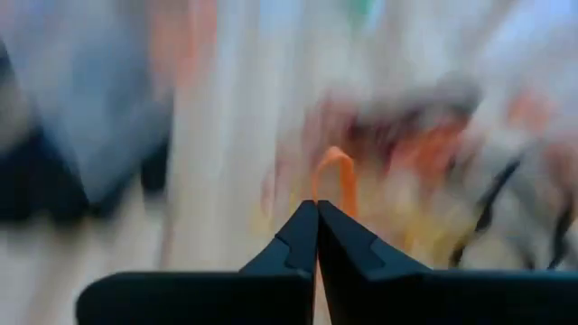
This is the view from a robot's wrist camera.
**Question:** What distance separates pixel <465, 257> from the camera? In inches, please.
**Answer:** 9.1in

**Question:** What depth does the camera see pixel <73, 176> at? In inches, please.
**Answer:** 9.0in

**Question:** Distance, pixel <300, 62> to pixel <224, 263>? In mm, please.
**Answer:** 224mm

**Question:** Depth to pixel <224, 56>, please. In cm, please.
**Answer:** 32.6cm

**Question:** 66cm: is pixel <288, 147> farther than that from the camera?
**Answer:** no

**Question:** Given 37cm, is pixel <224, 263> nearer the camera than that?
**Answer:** yes

